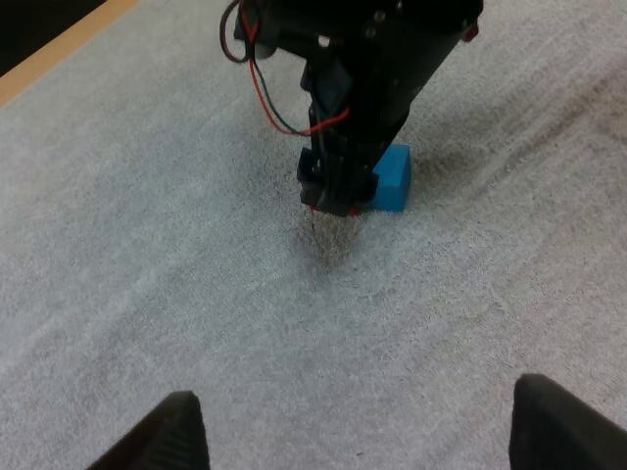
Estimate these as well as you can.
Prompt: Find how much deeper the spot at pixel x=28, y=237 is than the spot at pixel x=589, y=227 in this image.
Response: 83 mm

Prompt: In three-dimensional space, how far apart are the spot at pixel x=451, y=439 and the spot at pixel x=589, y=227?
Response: 193 mm

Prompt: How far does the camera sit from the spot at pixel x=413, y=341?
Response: 440 mm

